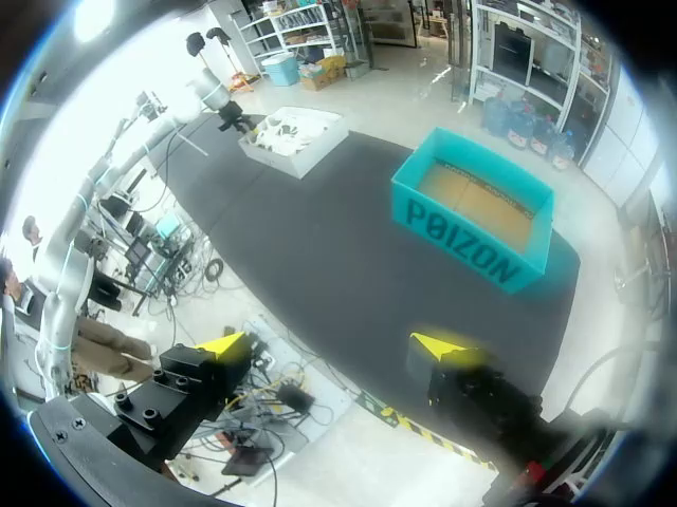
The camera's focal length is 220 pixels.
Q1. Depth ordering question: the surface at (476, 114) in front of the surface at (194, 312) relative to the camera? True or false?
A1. False.

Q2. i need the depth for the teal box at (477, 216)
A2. Roughly 53.8 centimeters.

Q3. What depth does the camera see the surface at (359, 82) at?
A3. Roughly 251.1 centimeters.

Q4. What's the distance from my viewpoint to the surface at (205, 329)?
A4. Roughly 145.8 centimeters.

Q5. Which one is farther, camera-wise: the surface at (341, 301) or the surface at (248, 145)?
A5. The surface at (248, 145).

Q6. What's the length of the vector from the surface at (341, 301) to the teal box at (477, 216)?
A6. Roughly 45.9 centimeters.

